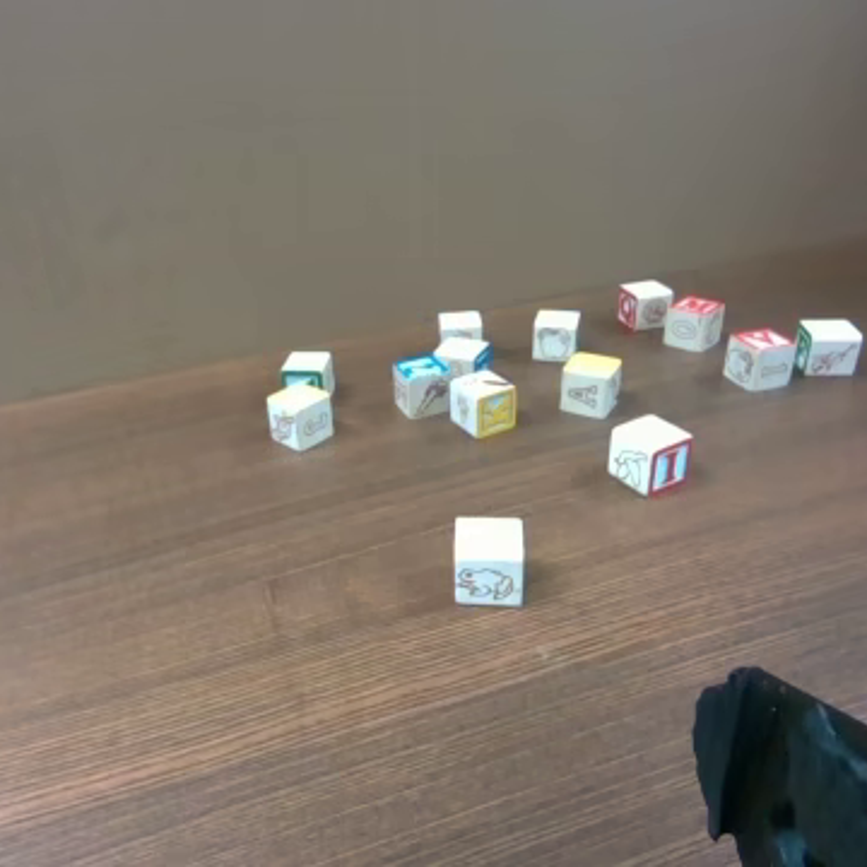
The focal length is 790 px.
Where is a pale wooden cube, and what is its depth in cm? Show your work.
Pixel: (487, 538)
Edge pixels: (488, 518), (488, 605)
Apparent size = 605 - 518 = 87 px
True size ≈ 3.9 cm
Distance = focal length × true size / apparent size = 790 × 3.9 / 87 = 35.4 cm
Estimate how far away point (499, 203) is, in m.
0.64
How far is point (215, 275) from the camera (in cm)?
60.4
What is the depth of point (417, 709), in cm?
31.0
